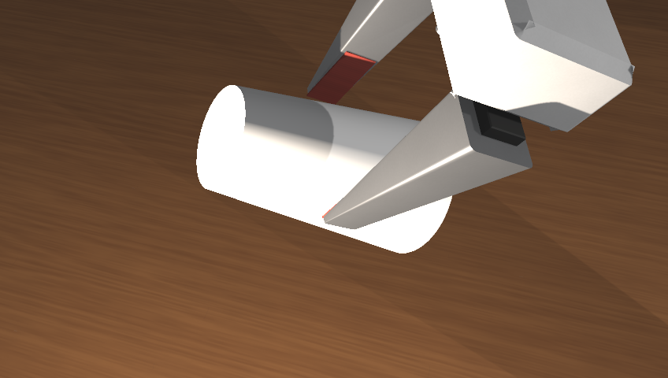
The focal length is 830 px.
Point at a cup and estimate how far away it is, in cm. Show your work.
Location: (306, 161)
Opposite edges: (306, 222), (345, 106)
Size in pixels = √((345 − 306)² + (222 − 106)²) = 122 px
Real size ≈ 6.0 cm
Depth = focal length × real size ÷ size in pixels = 830 × 6.0 ÷ 122 = 40.8 cm
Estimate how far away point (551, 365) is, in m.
0.776
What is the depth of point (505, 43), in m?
0.275
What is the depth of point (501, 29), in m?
0.277
